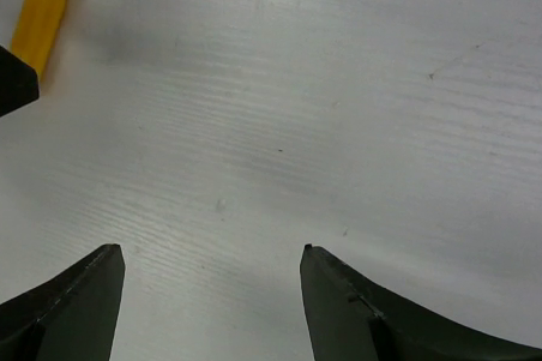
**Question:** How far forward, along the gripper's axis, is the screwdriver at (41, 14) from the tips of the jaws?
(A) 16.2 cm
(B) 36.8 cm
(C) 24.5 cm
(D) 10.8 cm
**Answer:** D

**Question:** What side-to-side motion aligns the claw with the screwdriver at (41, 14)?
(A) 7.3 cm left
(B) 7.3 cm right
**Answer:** A

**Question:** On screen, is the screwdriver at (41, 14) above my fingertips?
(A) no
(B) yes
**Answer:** B

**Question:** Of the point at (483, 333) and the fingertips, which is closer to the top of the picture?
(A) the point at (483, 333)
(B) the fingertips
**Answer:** B

